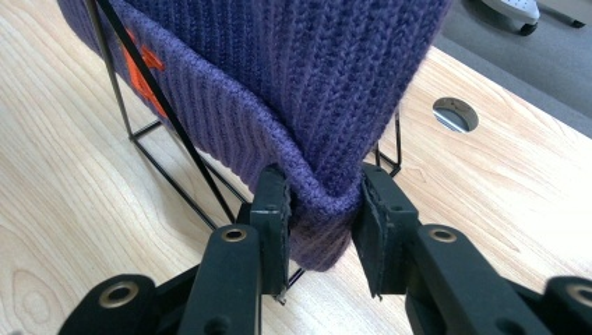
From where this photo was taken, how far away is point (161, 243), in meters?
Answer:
approx. 0.227 m
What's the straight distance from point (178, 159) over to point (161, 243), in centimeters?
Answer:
approx. 7.5 cm
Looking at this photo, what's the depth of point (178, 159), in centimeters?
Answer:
approx. 26.5 cm
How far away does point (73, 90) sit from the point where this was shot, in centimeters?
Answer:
approx. 29.7 cm
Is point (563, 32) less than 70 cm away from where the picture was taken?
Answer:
no
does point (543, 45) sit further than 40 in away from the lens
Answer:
yes
